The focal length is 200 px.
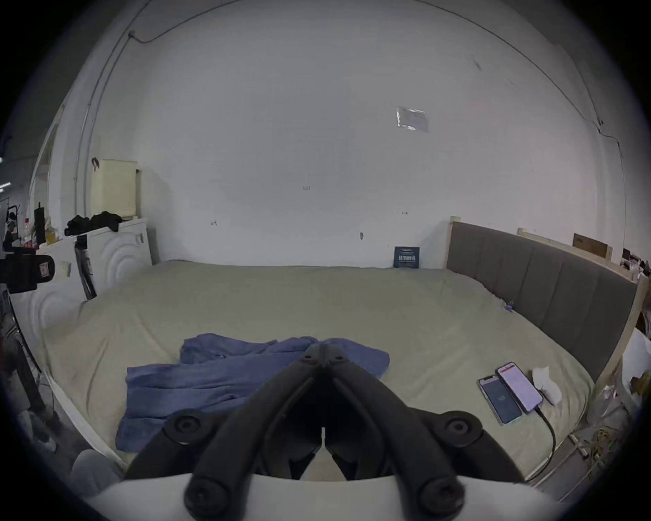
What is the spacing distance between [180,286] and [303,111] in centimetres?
119.8

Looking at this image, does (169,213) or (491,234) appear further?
(169,213)

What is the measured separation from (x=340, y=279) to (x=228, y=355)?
25.41 inches

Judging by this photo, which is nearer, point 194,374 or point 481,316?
point 194,374

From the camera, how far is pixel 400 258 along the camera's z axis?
120.7cm

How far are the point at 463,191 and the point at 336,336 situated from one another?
1.271m

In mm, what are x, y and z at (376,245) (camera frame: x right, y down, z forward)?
(318, -94, 1190)

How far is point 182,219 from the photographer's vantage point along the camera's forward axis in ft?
3.814

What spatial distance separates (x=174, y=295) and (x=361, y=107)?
143.4 cm

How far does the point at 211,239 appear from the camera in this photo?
1197 mm

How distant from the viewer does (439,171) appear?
1.053 meters

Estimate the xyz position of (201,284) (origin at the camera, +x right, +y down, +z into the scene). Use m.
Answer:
(-0.599, 0.115, 0.827)

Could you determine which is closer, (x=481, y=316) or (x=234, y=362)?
(x=234, y=362)

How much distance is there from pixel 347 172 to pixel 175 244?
4.380 feet

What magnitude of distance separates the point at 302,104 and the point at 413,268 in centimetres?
124.5

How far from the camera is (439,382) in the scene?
343 millimetres

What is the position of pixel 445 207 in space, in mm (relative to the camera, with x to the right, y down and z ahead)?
(792, -352, 1113)

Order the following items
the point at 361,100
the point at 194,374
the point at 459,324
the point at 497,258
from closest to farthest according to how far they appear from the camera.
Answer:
the point at 194,374 → the point at 459,324 → the point at 497,258 → the point at 361,100

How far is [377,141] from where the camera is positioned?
1.022 meters

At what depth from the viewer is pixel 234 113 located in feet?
3.186

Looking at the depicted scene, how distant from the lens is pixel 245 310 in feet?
2.104

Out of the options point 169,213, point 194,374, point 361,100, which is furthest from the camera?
point 169,213

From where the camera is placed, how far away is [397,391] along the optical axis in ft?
1.113
